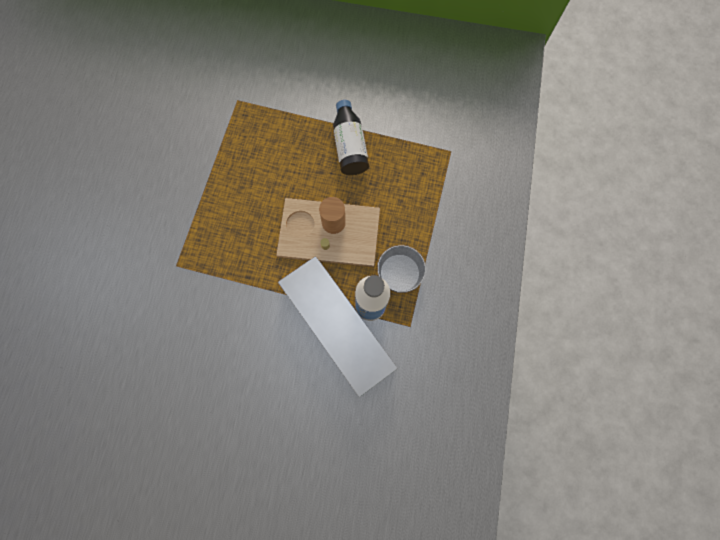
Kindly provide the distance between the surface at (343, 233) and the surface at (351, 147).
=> ~15.6 centimetres.
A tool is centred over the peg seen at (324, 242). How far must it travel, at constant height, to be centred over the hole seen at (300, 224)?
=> ~6.2 centimetres.
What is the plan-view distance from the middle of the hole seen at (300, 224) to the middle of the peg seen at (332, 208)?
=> ~6.1 centimetres.
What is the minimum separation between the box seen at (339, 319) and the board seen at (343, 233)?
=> ~0.7 centimetres.
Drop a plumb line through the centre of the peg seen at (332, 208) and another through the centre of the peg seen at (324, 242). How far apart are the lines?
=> ~4.7 centimetres.
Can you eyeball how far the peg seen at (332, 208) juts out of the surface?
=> ~6.6 centimetres.
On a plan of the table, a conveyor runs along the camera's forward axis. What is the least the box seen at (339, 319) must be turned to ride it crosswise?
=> ~54°.
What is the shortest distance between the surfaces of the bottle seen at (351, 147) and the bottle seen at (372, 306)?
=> ~22.6 centimetres.
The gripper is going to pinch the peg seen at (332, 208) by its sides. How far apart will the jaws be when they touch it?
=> ~4.4 centimetres.
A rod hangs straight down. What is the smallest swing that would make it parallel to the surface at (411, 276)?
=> ~89°.
